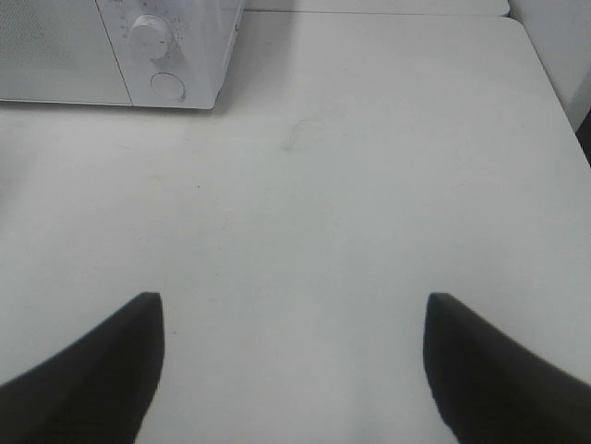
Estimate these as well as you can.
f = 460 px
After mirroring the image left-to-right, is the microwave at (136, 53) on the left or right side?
Right.
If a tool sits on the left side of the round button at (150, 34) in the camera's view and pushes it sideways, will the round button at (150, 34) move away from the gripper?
No.
